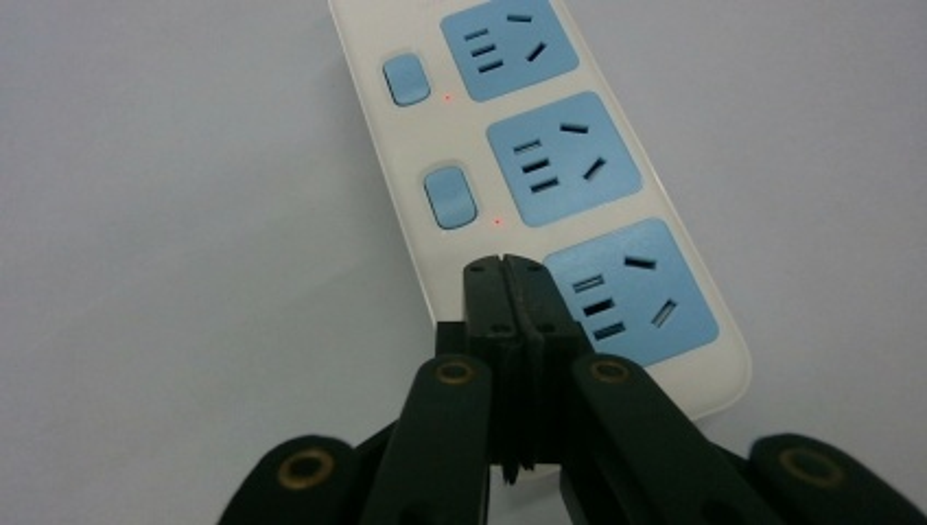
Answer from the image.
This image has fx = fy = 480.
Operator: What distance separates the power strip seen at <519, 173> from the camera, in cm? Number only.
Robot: 13.1
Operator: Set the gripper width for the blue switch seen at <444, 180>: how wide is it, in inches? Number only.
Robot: 0.5
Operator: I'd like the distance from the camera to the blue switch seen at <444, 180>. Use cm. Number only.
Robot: 13.3
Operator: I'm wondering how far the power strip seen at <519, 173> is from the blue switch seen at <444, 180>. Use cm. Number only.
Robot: 2.1
